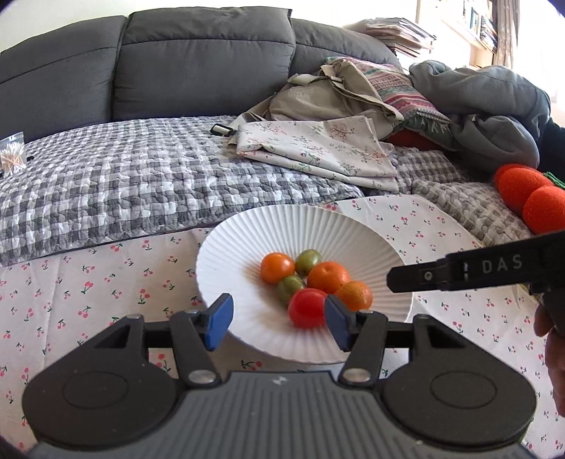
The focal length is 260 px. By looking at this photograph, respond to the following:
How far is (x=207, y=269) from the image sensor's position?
0.774ft

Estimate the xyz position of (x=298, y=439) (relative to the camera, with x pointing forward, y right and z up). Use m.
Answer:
(0.041, 0.004, -0.040)

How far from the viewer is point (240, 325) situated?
0.644 feet

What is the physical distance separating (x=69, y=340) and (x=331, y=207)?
0.380 m

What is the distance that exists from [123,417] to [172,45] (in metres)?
0.913

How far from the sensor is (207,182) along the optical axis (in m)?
0.361

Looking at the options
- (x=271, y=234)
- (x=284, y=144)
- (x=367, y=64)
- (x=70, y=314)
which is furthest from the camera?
(x=367, y=64)

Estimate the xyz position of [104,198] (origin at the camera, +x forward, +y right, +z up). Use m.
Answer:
(0.297, -0.236, 0.053)

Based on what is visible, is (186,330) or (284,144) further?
(284,144)

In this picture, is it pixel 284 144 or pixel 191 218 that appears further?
pixel 284 144

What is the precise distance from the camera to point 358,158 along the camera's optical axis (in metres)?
0.498

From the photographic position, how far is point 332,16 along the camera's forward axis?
94.3cm

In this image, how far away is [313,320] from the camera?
209 millimetres

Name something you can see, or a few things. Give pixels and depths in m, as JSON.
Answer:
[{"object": "plate", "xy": [226, 254], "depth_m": 0.267}, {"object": "orange tomato", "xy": [277, 268], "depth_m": 0.260}]

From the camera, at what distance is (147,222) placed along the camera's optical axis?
311 mm

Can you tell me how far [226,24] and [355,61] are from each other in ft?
1.449

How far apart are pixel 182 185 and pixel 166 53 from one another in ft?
1.975

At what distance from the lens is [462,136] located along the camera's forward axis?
0.556 m
